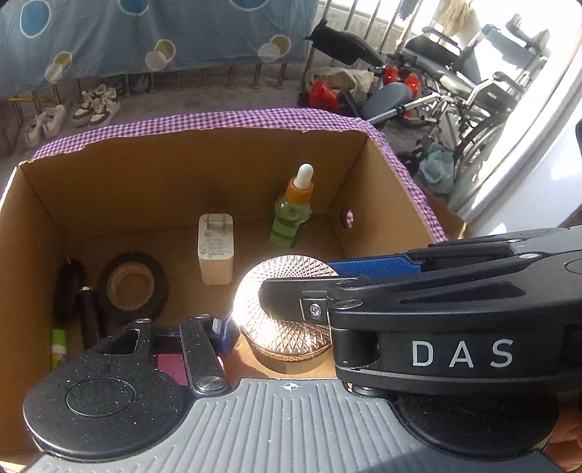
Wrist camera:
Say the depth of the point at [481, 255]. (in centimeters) Looks like 9.8 centimeters.
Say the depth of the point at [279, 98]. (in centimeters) Looks like 125.5 centimeters.
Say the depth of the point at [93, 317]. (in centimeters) Looks like 16.2 centimeters.
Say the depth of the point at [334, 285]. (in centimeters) Looks like 8.2 centimeters.
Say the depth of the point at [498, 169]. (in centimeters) Looks like 76.7 centimeters.
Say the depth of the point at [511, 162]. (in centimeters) Looks like 70.1 centimeters.
